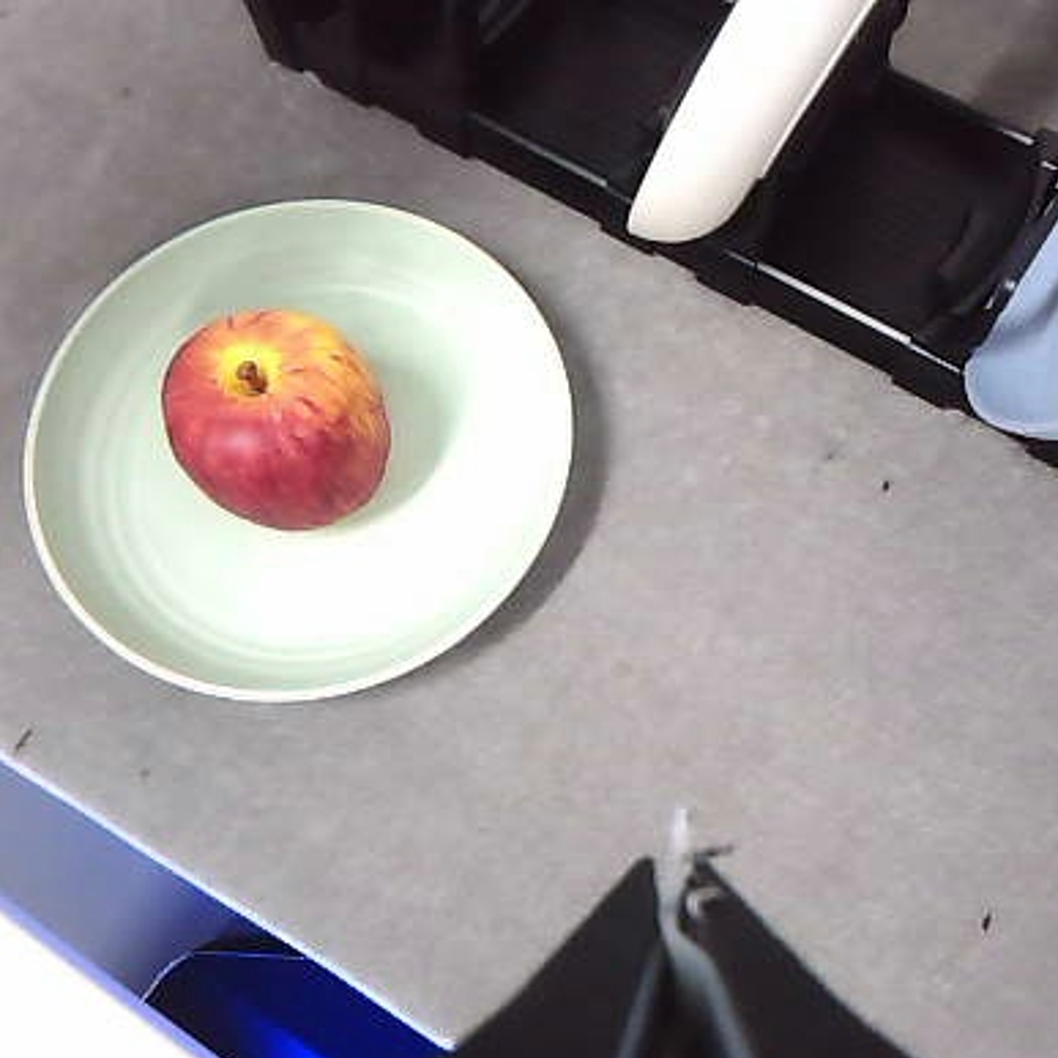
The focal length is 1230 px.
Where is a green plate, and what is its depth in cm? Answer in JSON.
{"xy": [436, 561], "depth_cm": 45.4}
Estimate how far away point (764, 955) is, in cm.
10.5
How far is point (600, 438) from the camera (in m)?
0.475
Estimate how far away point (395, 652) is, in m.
0.437
